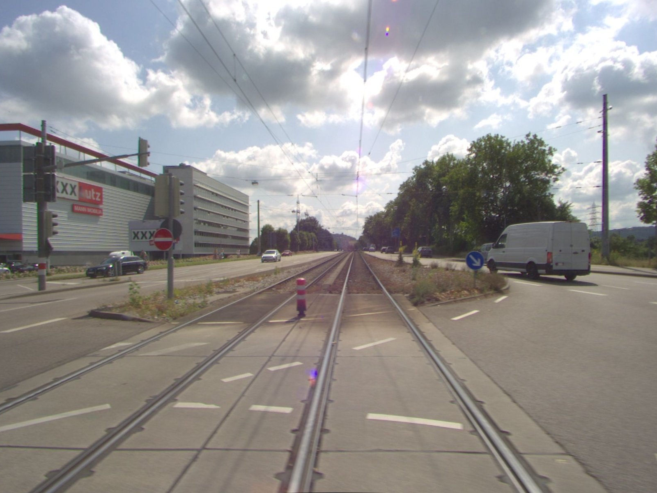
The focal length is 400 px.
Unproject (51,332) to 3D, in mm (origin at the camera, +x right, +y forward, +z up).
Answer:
(-5112, 7446, -1535)

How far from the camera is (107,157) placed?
57.0 feet

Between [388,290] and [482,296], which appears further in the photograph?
[388,290]

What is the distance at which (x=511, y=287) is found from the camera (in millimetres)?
14187

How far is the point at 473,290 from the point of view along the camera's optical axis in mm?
11911

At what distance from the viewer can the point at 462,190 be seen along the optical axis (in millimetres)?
49674

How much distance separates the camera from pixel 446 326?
7.50 meters

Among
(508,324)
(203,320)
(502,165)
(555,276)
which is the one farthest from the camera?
(502,165)

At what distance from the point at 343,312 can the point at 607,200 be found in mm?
29635

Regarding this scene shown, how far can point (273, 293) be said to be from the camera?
13769mm

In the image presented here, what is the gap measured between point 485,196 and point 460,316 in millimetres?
42404

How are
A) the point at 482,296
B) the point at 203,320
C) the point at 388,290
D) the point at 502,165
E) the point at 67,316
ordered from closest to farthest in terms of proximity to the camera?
the point at 203,320 → the point at 67,316 → the point at 482,296 → the point at 388,290 → the point at 502,165

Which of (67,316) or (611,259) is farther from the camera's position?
(611,259)

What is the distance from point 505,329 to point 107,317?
8.23 metres

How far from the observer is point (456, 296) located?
1094cm

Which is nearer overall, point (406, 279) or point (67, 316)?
point (67, 316)

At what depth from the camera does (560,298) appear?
11495mm

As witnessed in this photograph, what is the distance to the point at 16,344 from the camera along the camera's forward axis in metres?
6.60

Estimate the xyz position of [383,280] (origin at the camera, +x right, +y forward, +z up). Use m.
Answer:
(2.84, 20.60, -1.67)

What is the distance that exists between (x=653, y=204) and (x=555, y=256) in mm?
15598

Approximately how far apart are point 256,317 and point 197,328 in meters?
1.56

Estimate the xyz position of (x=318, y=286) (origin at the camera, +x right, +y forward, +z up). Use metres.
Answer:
(-0.41, 16.96, -1.64)

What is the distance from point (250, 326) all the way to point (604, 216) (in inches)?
1254
